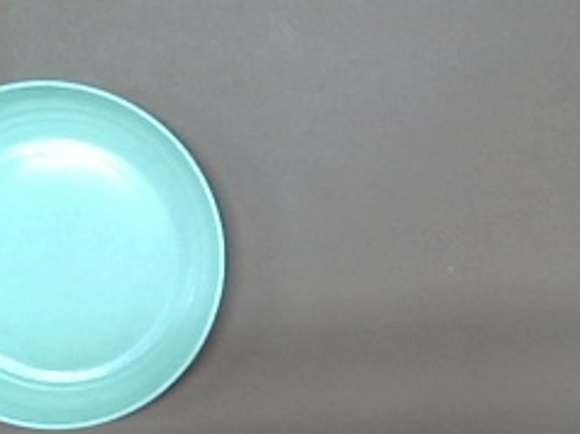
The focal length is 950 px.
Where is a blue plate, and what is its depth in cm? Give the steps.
Position in the image: (47, 218)
Edges: (48, 81), (48, 427)
Size in the image = 427 − 81 = 346 px
Real size ≈ 19.9 cm
Depth = focal length × real size ÷ size in the image = 950 × 19.9 ÷ 346 = 54.6 cm
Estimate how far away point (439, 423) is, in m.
0.57
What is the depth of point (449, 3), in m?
0.54
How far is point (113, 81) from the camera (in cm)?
54.5
